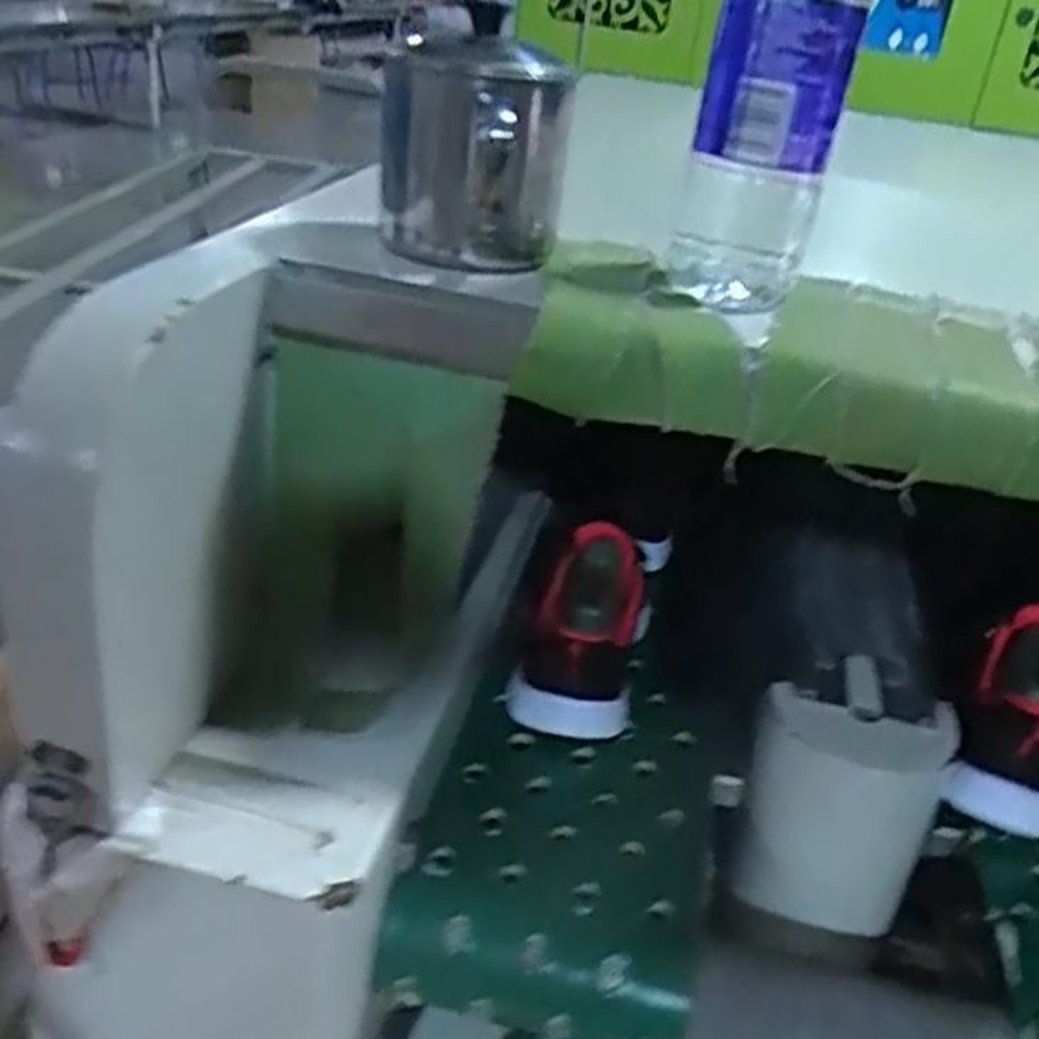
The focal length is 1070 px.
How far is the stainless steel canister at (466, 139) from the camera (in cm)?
47.6
